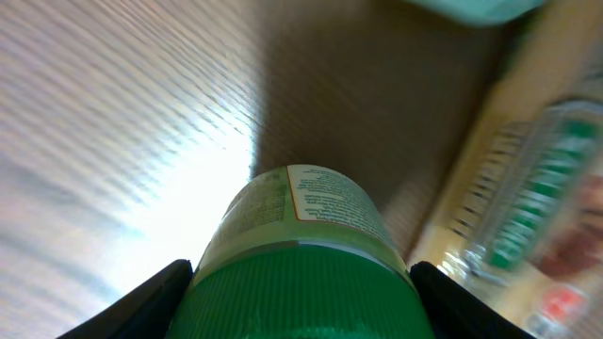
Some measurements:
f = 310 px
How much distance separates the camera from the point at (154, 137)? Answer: The camera sees the point at (154, 137) at a depth of 14.1 cm.
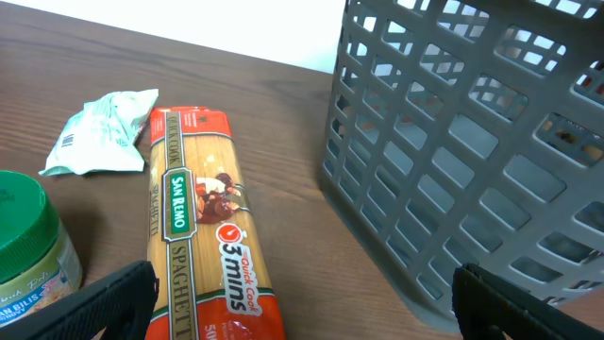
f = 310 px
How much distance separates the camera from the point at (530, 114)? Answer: The camera sees the point at (530, 114) at a depth of 13.8 cm.
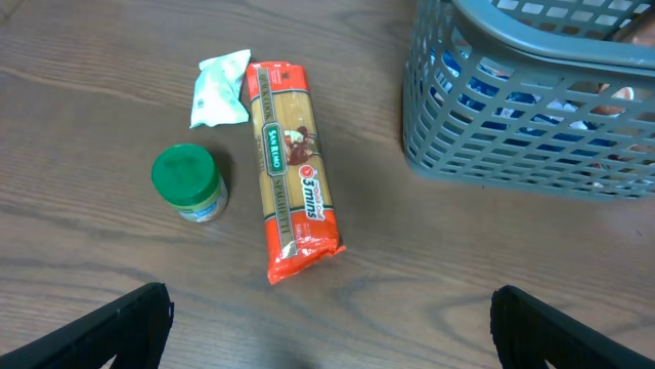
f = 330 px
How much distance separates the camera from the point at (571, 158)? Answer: The camera sees the point at (571, 158) at a depth of 35.4 cm.
